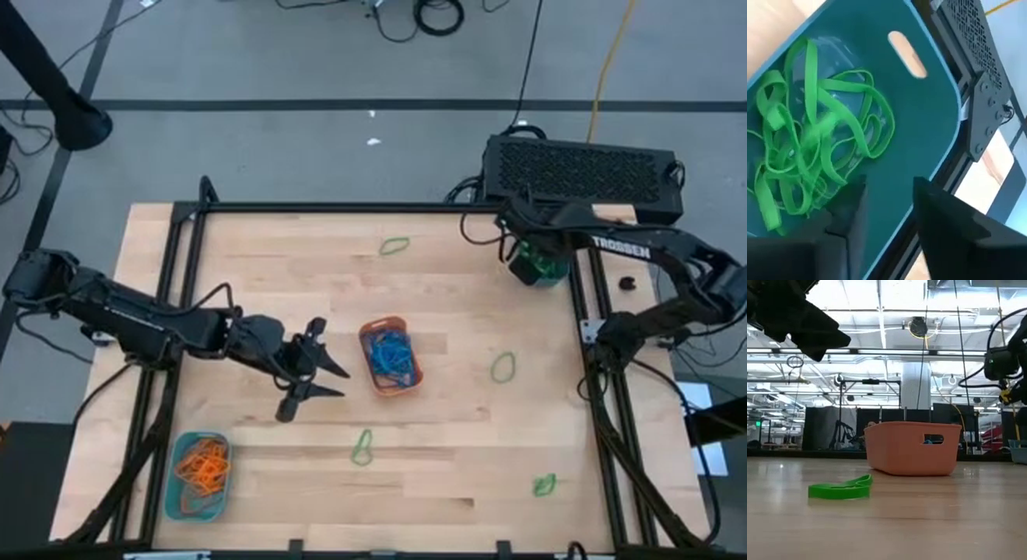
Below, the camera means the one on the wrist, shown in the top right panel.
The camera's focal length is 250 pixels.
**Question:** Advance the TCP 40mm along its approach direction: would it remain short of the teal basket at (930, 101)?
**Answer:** yes

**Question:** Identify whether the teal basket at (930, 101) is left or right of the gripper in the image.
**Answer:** right

